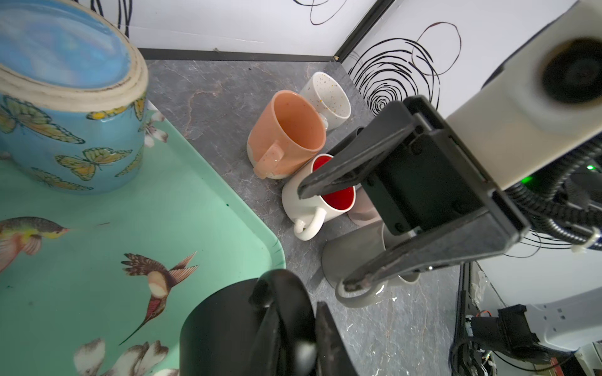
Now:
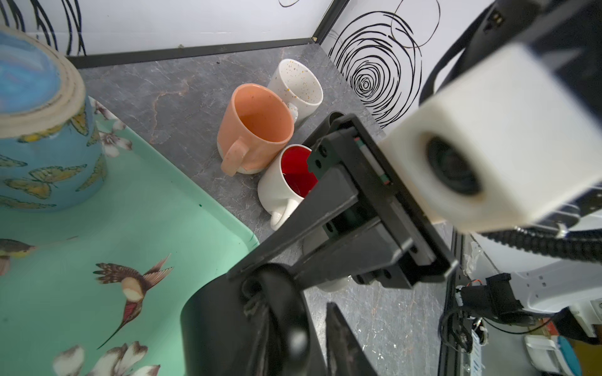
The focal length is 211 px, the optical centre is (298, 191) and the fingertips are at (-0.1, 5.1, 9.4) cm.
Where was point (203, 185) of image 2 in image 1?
[231, 184]
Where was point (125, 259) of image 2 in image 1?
[152, 251]
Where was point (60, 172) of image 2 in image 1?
[109, 154]
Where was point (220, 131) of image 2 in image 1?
[252, 133]
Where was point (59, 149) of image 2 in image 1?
[116, 131]
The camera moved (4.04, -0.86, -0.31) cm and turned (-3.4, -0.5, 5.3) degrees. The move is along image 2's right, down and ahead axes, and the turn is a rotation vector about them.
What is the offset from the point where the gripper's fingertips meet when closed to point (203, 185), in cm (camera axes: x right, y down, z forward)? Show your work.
Match in image 1: (231, 184)
Lens distortion: small
With the camera's turn undone = (231, 184) rotated by (3.4, 0.5, -5.3) degrees = (232, 178)
Parallax in x = 232 - 203 = 29 px
Pixels from centre = 232 - 298 = -66 px
Depth = (focal length × move right - pixels from centre × move ahead) / parallax = (211 × 4.04 - (-66) × (-0.31)) / 29 = (852.44 - 20.46) / 29 = 831.98 / 29 = 28.7 cm
Right of the camera = (x - centre x) × depth / focal length = (203 - 298) × 28.7 / 211 = -12.9 cm
Down from the camera = (y - centre y) × depth / focal length = (185 - 191) × 28.7 / 211 = -0.8 cm
From the fingertips = (right, down, depth) - fingertips = (-12.9, -0.8, 28.7) - (-0.1, 5.1, 9.4) = (-12.8, -5.9, 19.3) cm
Would the fingertips close on that exact spot? no
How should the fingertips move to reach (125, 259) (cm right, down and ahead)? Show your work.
Match in image 1: (152, 251)
Lens distortion: small
With the camera's turn undone = (152, 251) rotated by (3.4, 0.5, -5.3) degrees = (163, 250)
Parallax in x = 163 - 125 = 38 px
Pixels from centre = 163 - 298 = -135 px
Depth = (focal length × move right - pixels from centre × move ahead) / parallax = (211 × 4.04 - (-135) × (-0.31)) / 38 = (852.44 - 41.85) / 38 = 810.59 / 38 = 21.3 cm
Right of the camera ≈ -17.5 cm
Down from the camera ≈ 6.4 cm
From the fingertips = (right, down, depth) - fingertips = (-17.5, 6.4, 21.3) - (-0.1, 5.1, 9.4) = (-17.4, 1.3, 11.9) cm
Would the fingertips close on that exact spot? no
